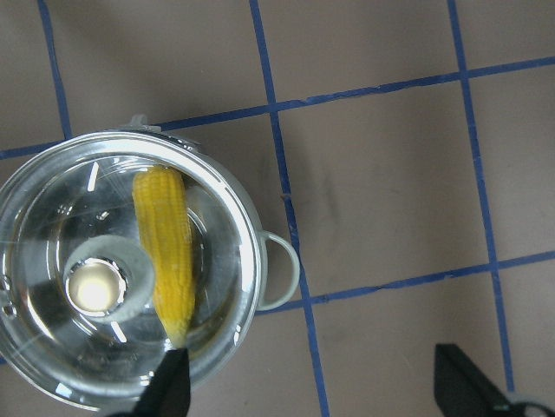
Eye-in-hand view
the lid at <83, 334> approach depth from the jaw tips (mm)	224
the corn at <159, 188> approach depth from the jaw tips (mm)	219
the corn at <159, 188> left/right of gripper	left
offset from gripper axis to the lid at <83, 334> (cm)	20.6 left; 8.8 down
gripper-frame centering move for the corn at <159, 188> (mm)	125 left; 55 up
